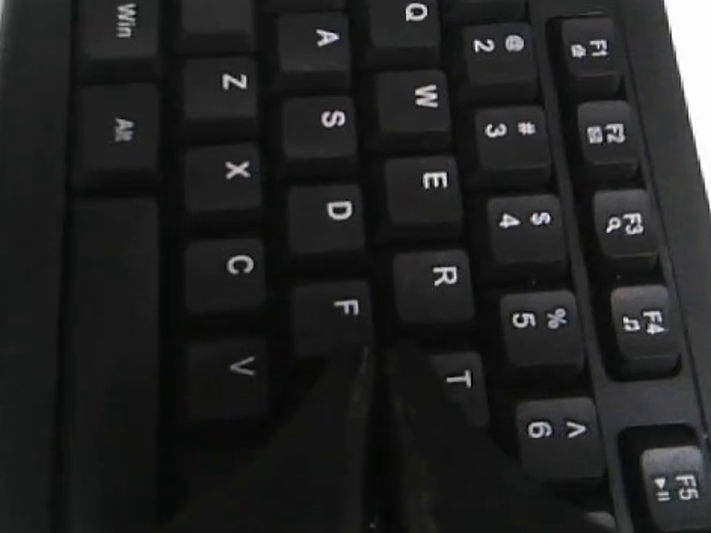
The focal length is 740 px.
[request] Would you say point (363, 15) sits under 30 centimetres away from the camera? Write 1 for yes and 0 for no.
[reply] 1
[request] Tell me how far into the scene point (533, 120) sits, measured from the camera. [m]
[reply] 0.146 metres.
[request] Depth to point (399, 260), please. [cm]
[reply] 13.8 centimetres.
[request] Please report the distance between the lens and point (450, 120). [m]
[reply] 0.146 metres.
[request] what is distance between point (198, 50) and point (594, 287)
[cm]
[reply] 9.1 centimetres.
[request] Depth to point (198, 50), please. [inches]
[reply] 5.9 inches.
